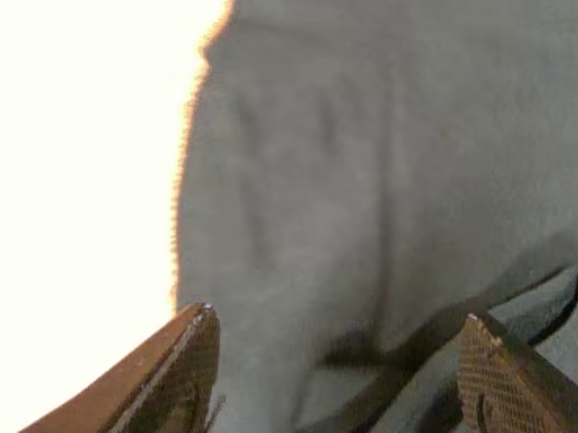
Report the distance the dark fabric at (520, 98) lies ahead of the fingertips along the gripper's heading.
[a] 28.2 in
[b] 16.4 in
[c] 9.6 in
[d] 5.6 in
d
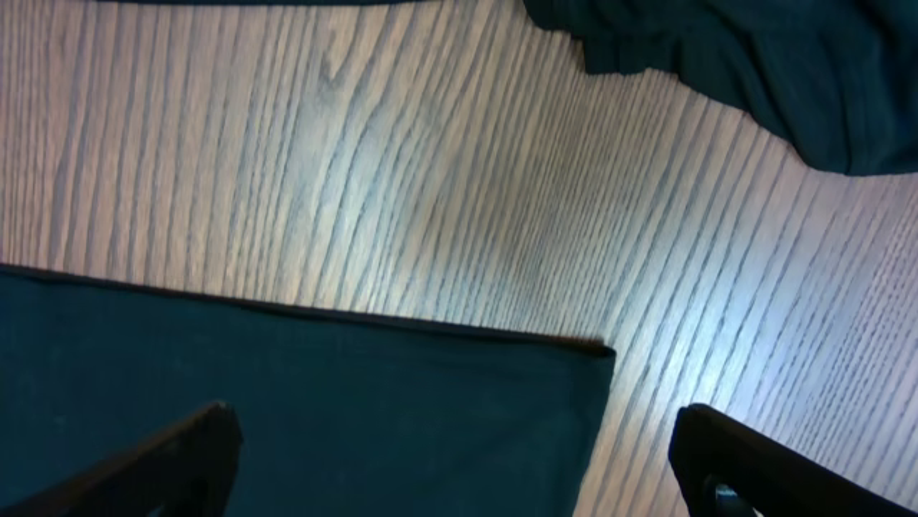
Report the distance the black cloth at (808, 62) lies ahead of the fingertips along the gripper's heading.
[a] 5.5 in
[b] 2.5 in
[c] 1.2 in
a
